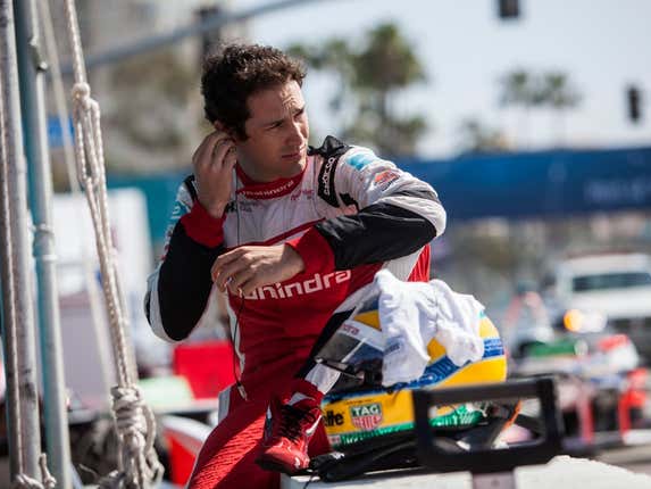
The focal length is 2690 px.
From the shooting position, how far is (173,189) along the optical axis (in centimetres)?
7421

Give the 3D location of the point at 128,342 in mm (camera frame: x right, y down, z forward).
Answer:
(-580, 290, 7933)

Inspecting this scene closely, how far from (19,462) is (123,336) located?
492 millimetres

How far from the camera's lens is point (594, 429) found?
77.8ft

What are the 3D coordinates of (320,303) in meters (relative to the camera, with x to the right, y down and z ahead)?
(-0.01, 0.15, 6.91)

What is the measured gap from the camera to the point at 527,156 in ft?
258

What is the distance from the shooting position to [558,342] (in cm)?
2438

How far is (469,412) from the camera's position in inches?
250

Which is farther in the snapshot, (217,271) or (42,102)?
(42,102)

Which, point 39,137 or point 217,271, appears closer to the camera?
point 217,271

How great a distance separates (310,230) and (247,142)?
2.80ft

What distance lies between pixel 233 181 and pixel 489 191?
71412 mm

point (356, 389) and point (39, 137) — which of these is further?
point (39, 137)

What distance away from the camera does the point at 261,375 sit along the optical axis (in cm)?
715

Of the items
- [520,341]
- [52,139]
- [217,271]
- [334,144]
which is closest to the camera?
[217,271]

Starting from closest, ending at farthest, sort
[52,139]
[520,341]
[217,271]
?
[217,271], [520,341], [52,139]

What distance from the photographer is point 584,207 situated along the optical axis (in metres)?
79.3

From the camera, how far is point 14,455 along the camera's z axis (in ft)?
24.2

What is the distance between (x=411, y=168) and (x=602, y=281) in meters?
23.4

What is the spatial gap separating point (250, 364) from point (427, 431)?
2616 millimetres

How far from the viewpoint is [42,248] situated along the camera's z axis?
26.1 feet

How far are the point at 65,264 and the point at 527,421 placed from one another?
77.6ft

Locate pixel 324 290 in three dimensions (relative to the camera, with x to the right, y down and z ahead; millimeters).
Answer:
(-3, 117, 6824)
